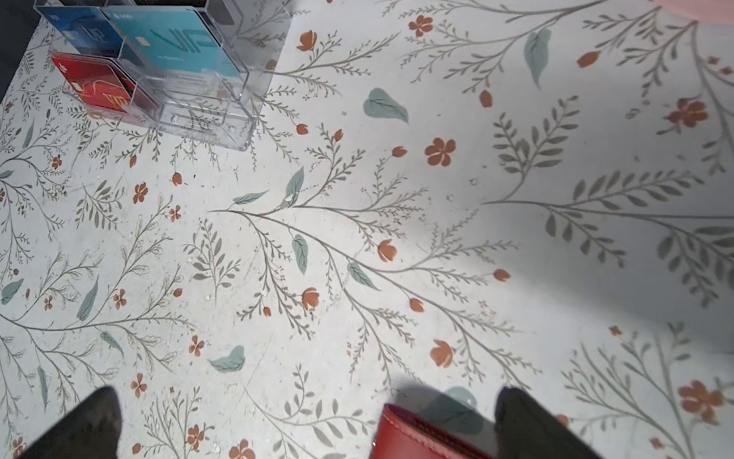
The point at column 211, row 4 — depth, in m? Roughly 0.201 m.
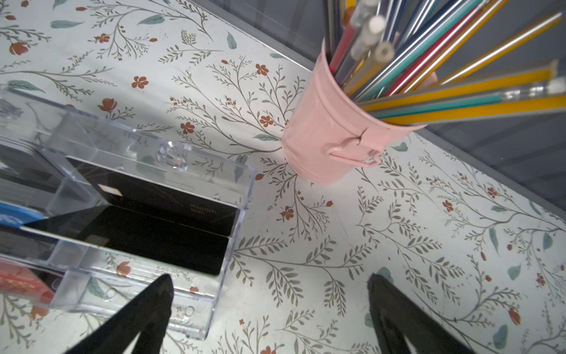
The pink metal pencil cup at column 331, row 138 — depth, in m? Roughly 0.157 m.
